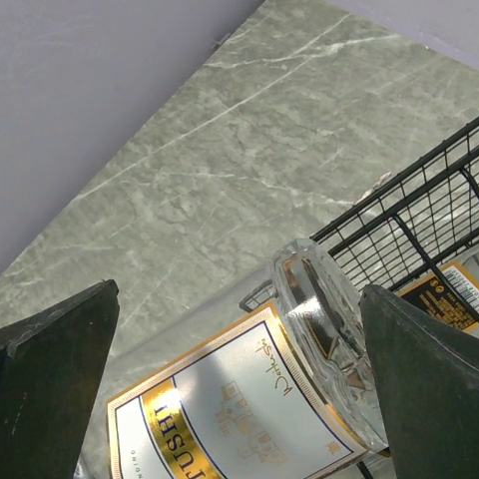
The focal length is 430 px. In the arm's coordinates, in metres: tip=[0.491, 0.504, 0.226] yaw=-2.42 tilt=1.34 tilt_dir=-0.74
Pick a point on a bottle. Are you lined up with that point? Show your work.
Bottle: pixel (240, 394)
Where the gripper would land if lowered vertically: (366, 373)
Gap right in the image ≈ -0.009 m
Gap up in the image ≈ -0.031 m
Image right, in the arm's axes = (cos(yaw), sin(yaw)) = (cos(-2.42), sin(-2.42)) = (-0.751, -0.661)
Image up, in the arm's axes = (-sin(yaw), cos(yaw)) = (0.661, -0.751)
Move = gap right * image right + gap up * image up = -0.009 * (-0.751, -0.661) + (-0.031) * (0.661, -0.751) = (-0.014, 0.029) m
New position = tip + move = (0.491, 0.504) + (-0.014, 0.029) = (0.477, 0.533) m
Length of the move = sqrt((-0.014)^2 + 0.029^2) = 0.032 m
Lined up (within 0.02 m)? 0.032 >= 0.02, so no
